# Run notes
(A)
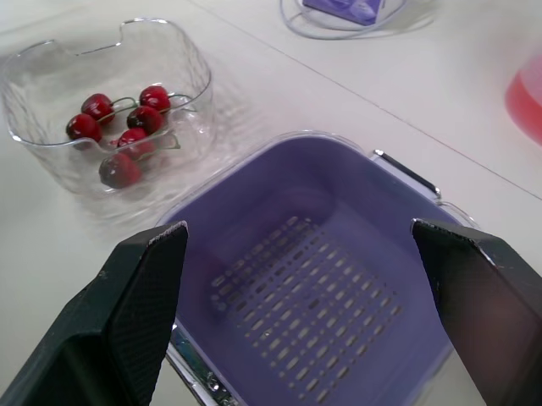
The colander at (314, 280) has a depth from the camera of 22.5 cm.
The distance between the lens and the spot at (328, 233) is 23.6 cm.
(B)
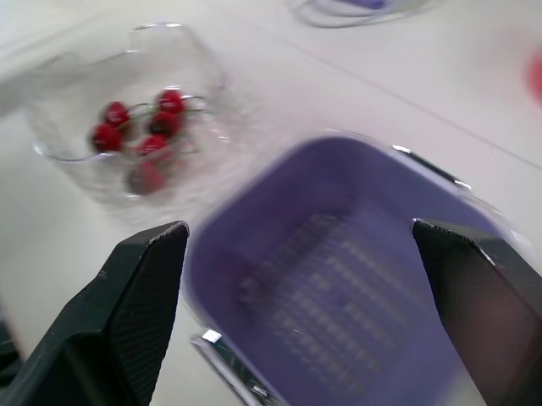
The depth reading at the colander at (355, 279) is 22.8 cm.
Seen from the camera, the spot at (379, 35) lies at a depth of 40.8 cm.
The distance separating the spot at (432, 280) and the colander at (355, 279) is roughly 14.1 cm.
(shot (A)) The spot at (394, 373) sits 18.5 cm from the camera.
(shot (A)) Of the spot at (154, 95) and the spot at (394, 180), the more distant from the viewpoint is the spot at (154, 95).
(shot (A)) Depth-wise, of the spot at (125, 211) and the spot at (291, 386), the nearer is the spot at (291, 386).
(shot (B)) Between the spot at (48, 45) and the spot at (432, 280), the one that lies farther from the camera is the spot at (48, 45).
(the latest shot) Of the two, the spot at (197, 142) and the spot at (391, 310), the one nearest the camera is the spot at (391, 310).
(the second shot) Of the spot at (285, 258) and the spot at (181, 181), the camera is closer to the spot at (285, 258).
